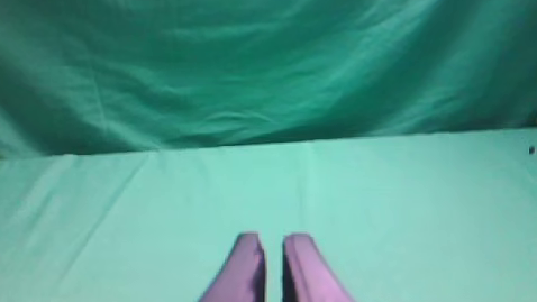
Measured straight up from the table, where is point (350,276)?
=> Its height is 0.0 in.
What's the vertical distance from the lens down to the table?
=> The camera is at 12.3 in.
